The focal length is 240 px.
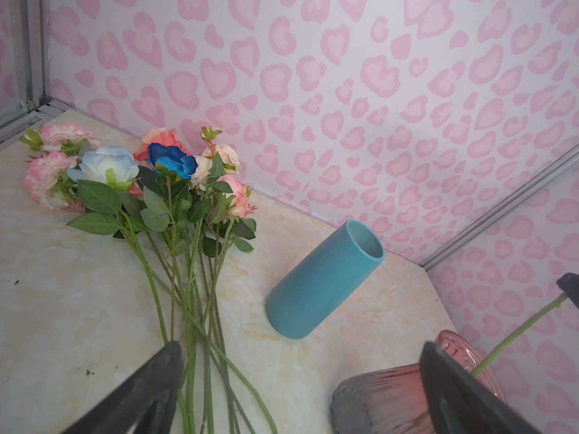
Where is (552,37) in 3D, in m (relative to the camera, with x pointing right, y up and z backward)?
(0.561, 0.357, -0.494)

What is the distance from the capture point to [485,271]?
2.517 feet

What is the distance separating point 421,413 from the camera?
27.9 centimetres

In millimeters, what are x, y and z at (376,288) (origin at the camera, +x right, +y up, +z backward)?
(239, -183, -658)

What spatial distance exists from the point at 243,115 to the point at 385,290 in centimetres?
57.1

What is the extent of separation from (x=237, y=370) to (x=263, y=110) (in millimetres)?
480

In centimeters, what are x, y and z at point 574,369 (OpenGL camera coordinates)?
(67.6, -33.6, -54.7)

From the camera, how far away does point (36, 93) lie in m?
0.495

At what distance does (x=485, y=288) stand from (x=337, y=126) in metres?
0.684

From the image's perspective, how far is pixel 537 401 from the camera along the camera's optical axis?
22.92 inches

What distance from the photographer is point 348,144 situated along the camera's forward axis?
62.1 centimetres

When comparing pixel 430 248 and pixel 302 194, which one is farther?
pixel 430 248

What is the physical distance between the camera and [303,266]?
37.8 cm

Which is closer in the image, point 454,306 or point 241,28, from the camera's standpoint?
point 241,28

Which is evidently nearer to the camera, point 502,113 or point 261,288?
point 261,288

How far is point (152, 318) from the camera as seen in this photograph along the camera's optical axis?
0.341 meters

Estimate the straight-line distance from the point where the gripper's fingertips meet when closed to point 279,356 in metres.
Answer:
0.345

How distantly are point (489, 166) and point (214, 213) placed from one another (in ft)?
2.511

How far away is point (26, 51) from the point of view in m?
0.449

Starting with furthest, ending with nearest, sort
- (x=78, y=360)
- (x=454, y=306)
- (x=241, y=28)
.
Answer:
(x=454, y=306)
(x=241, y=28)
(x=78, y=360)

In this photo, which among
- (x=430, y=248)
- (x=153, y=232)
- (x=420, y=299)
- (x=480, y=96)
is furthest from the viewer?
(x=430, y=248)

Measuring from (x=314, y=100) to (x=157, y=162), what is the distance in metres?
0.354

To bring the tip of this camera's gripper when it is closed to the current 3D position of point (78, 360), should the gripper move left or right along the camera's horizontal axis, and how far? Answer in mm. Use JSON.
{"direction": "left", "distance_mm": 235}

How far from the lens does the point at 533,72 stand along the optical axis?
53.4cm

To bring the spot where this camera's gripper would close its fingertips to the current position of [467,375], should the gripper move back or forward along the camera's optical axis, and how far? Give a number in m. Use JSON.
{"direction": "back", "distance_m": 0.024}

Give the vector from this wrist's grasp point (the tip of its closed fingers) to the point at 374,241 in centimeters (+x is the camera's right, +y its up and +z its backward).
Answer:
(12.5, 1.6, -26.6)

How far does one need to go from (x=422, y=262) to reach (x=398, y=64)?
698mm
